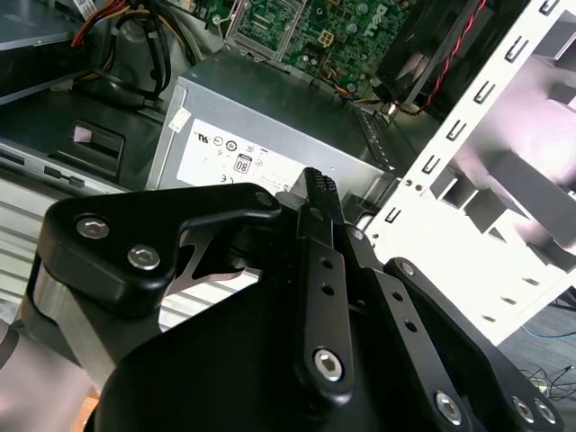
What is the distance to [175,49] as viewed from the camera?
0.325 m

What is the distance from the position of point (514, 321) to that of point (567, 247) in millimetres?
304

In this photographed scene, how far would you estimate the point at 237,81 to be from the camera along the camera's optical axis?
235 millimetres

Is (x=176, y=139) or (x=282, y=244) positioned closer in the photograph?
(x=282, y=244)

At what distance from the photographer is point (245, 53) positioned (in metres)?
0.290

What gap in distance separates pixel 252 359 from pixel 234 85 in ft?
0.643

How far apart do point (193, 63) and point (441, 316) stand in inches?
11.75

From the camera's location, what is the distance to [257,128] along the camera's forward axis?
208 millimetres

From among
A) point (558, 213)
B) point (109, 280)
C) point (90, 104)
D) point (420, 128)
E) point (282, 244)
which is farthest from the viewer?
point (90, 104)

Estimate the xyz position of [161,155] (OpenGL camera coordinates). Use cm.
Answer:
(-7.8, 3.6, -21.9)

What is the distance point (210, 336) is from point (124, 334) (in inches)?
0.67

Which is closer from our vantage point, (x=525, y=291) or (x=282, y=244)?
(x=282, y=244)

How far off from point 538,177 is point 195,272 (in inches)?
13.27

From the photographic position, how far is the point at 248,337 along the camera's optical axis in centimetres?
7.1

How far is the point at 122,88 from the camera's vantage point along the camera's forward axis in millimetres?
343

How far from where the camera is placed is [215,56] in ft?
0.877

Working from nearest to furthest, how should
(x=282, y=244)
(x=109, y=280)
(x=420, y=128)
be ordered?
(x=109, y=280), (x=282, y=244), (x=420, y=128)

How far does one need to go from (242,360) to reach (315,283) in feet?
0.083

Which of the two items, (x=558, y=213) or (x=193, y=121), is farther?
(x=558, y=213)

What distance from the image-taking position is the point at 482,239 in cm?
43.2

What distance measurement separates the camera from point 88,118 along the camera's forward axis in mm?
314

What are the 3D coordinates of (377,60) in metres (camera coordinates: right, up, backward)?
(0.081, 0.138, -0.318)

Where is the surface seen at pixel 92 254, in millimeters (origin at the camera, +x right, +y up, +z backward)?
(-38, -8, -69)
